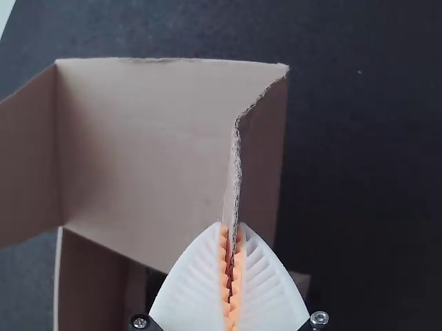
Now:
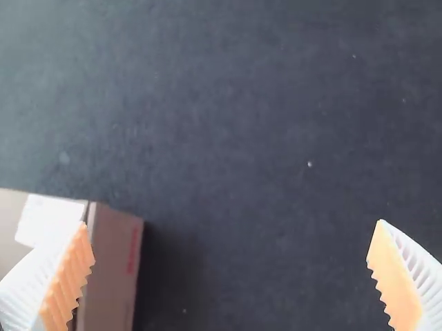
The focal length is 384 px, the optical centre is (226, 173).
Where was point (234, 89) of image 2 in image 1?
out of view
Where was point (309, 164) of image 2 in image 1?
out of view
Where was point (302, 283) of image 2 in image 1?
out of view
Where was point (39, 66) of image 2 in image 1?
out of view
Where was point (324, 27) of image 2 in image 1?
out of view
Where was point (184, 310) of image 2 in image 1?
out of view
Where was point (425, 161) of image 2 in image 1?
out of view
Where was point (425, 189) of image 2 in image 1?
out of view
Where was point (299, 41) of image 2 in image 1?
out of view
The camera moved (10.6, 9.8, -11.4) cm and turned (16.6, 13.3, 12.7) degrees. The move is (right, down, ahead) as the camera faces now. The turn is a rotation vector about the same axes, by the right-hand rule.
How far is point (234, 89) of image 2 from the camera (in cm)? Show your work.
In image 1: out of view, so can't triangulate
Depth ≈ 37.7 cm
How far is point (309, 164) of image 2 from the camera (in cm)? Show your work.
In image 1: out of view, so can't triangulate
Depth ≈ 33.6 cm
